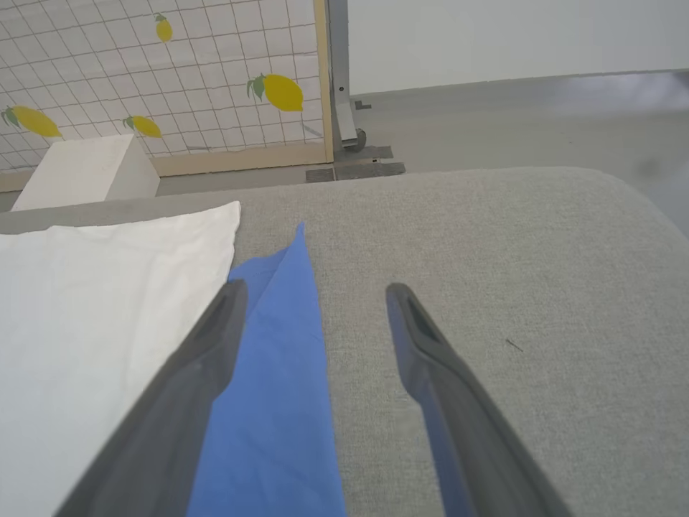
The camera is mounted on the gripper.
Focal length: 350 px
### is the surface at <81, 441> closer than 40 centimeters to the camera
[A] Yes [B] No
[A] Yes

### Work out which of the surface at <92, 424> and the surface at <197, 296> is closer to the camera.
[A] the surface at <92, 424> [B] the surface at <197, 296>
[A] the surface at <92, 424>

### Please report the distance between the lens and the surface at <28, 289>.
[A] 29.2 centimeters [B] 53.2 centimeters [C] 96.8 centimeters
[A] 29.2 centimeters

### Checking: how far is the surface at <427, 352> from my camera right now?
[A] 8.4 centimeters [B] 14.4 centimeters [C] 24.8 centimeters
[A] 8.4 centimeters

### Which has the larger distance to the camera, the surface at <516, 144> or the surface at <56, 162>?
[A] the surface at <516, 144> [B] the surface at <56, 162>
[A] the surface at <516, 144>

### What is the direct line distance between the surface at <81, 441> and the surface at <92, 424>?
1.2 centimeters

